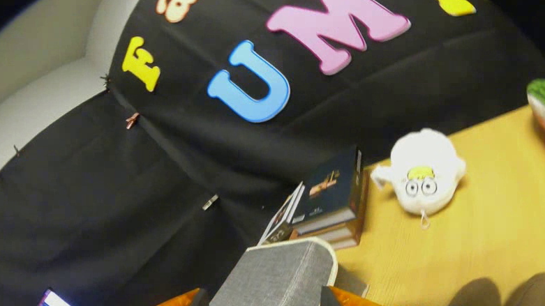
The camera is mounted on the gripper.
### closest to cam between the white plush toy at [422, 178] and the spot at [319, 171]?
white plush toy at [422, 178]

### closest to cam between the spot at [440, 282] and the spot at [329, 60]?
spot at [440, 282]

### closest to cam between the spot at [188, 111] and the spot at [198, 185]?
spot at [188, 111]

### closest to cam between the spot at [380, 58] and the spot at [107, 109]?
spot at [380, 58]

### Estimate the distance that separates the white plush toy at [422, 178] and the spot at [329, 60]. Use cm.
49.6

